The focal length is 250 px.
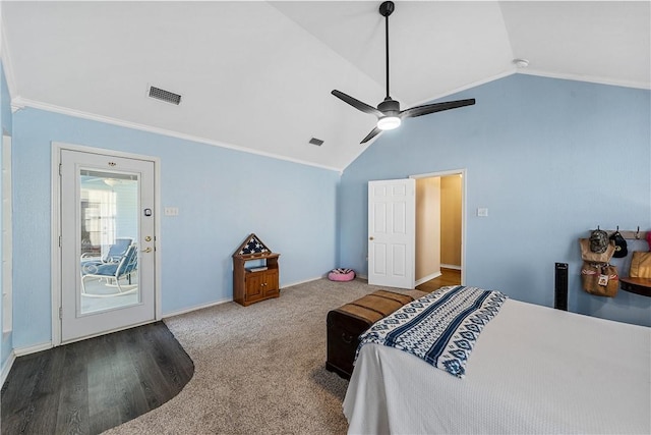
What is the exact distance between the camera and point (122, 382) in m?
2.07

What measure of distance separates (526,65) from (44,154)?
561 centimetres

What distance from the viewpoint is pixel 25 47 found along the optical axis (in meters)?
2.13

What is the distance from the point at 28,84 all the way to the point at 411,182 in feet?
16.0

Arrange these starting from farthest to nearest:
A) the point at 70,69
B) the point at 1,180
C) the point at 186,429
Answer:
the point at 70,69
the point at 1,180
the point at 186,429

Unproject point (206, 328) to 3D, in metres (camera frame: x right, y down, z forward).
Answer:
(-1.40, 1.31, 3.02)

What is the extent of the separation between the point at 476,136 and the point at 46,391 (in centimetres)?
552

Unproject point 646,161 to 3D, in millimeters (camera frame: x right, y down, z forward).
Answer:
(3523, -614, 2797)

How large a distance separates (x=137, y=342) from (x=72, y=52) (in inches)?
112

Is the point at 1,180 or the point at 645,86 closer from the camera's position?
the point at 1,180

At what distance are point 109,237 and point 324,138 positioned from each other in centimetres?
343

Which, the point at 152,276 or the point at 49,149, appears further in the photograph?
the point at 152,276

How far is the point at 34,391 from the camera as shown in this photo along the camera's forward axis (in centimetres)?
194

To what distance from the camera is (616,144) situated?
2.94 metres

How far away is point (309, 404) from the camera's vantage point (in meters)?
1.81

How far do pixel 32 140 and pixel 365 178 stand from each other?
4.72 m

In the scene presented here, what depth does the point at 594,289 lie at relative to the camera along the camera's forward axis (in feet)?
9.59

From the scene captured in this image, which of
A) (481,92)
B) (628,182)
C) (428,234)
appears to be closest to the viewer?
(628,182)

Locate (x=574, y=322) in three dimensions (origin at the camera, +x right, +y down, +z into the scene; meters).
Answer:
(1.68, 0.71, 1.73)

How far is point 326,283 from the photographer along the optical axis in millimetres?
4992

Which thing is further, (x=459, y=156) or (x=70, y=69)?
(x=459, y=156)

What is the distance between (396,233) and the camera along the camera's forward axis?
473 centimetres

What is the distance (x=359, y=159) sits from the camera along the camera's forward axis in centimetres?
549
